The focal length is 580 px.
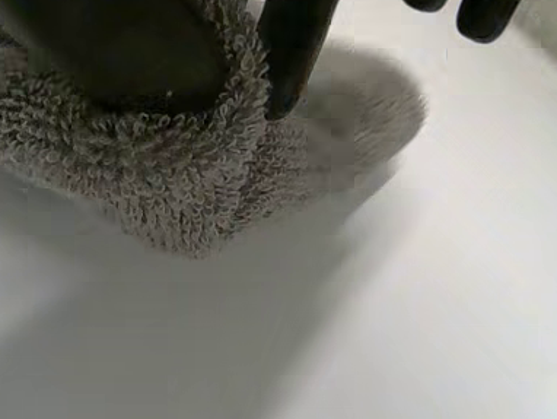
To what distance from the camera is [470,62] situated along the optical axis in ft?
1.690

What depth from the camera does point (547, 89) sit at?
0.560m

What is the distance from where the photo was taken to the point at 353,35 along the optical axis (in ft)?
1.434

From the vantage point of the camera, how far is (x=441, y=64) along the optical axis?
1.595 feet

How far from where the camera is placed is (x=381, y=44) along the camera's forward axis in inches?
17.76

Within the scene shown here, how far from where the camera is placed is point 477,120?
0.465 metres

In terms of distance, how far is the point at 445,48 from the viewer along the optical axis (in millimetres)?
504

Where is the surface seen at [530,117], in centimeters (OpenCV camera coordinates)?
(22.2, -8.2, 50.9)

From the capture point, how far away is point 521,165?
18.00 inches

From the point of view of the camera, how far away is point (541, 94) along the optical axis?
548mm
